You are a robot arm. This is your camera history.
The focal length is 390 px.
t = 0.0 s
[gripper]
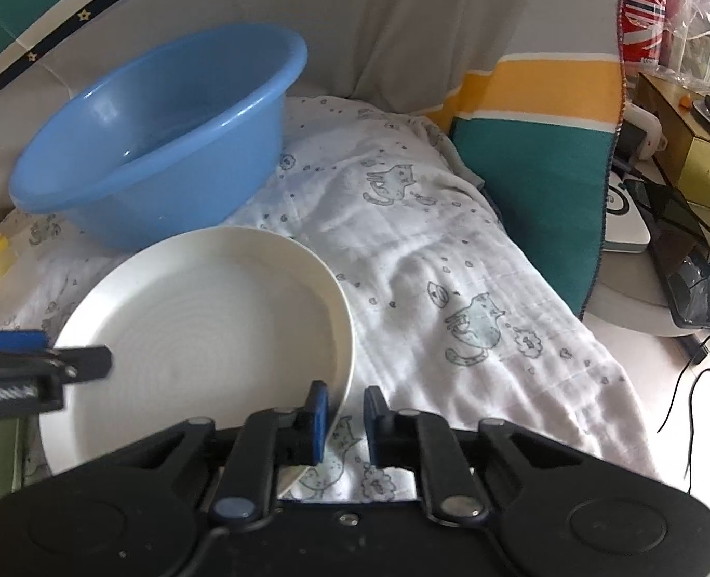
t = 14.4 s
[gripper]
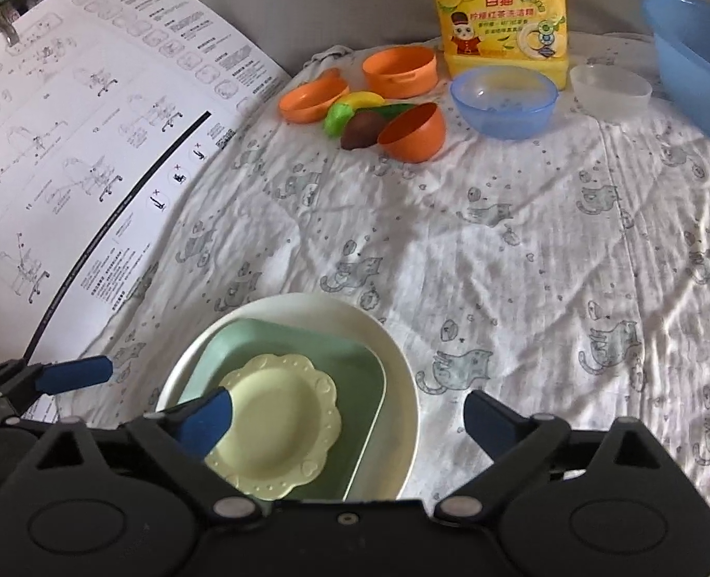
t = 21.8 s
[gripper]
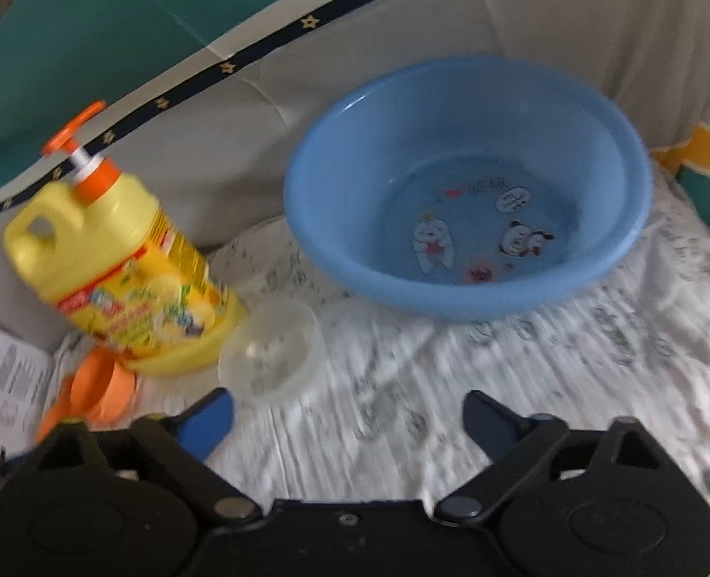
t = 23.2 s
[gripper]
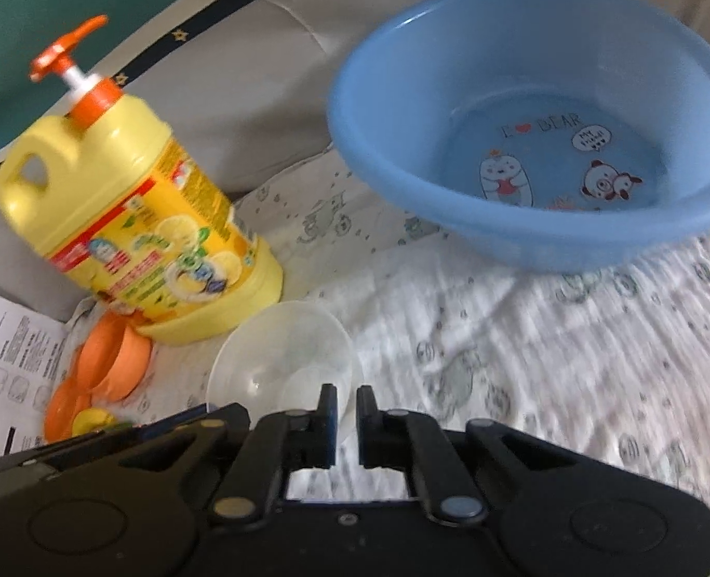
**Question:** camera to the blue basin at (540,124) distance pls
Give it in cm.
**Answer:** 27.2 cm.

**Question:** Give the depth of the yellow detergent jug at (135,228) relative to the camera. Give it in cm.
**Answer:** 21.5 cm.

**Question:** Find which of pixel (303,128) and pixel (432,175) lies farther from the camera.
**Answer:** Pixel (303,128).

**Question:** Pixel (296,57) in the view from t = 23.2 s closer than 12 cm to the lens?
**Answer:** No.

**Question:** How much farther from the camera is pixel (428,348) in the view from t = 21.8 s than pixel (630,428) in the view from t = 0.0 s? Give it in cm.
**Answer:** 14.8 cm.

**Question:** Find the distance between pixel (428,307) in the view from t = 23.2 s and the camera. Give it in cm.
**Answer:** 24.0 cm.

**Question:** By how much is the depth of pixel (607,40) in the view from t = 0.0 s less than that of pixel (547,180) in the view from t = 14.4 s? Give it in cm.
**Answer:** 10.4 cm.

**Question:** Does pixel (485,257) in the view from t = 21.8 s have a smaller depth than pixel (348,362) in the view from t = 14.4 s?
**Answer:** No.

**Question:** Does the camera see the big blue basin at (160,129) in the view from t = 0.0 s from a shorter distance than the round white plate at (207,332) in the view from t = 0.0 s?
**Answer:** No.

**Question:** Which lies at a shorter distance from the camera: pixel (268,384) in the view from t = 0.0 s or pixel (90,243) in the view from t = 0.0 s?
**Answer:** Pixel (268,384) in the view from t = 0.0 s.

